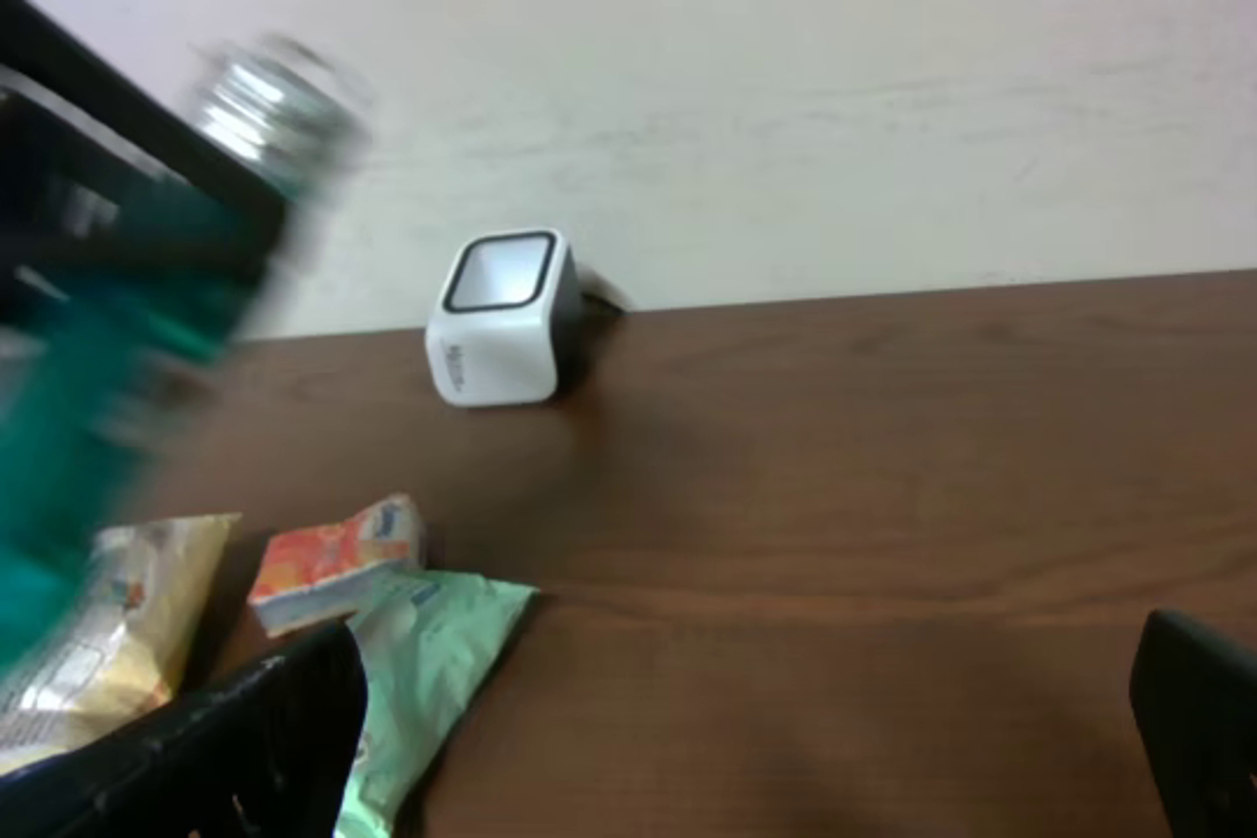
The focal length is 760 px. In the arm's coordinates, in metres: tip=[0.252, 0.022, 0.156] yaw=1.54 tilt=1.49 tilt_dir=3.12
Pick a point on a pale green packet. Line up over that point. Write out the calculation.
Pale green packet: pixel (431, 627)
Going straight down, the gripper lands: below the picture
Offset right in the picture ≈ -0.145 m
Offset up in the picture ≈ 0.156 m
Picture right, in the arm's axes = (cos(yaw), sin(yaw)) = (cos(1.54), sin(1.54)) = (0.031, 1.000)
Picture up, in the arm's axes = (-sin(yaw), cos(yaw)) = (-1.000, 0.031)
Move = offset right × picture right + offset up × picture up = -0.145 × (0.031, 1.000) + 0.156 × (-1.000, 0.031) = (-0.160, -0.140) m
Target = tip + move = (0.252, 0.022) + (-0.160, -0.140) = (0.092, -0.118) m
Length of the move = √((-0.160)² + (-0.140)²) = 0.213 m
Lined up already (within 0.02 m)? 0.213 ≥ 0.02, so no
